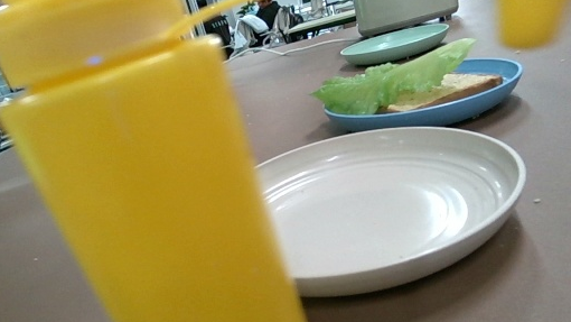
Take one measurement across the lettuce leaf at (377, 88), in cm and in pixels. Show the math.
Real size ≈ 13.6 cm
Edge pixels: (325, 104), (459, 64)
Size in the image = sqrt((459 - 325)^2 + (104 - 64)^2) = 140 px
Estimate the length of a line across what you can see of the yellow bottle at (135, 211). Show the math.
Real size ≈ 4.1 cm
Edge pixels: (63, 234), (255, 174)
Size in the image = sqrt((255 - 63)^2 + (234 - 174)^2) = 201 px
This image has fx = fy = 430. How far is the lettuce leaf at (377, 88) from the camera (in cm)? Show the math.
Depth = focal length * real size / size in the image = 430 * 13.6 / 140 = 41.8 cm
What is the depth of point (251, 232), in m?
0.092
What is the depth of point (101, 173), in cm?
7.7
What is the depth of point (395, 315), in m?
0.194
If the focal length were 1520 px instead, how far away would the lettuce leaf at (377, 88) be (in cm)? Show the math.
Depth = focal length * real size / size in the image = 1520 * 13.6 / 140 = 147.7 cm
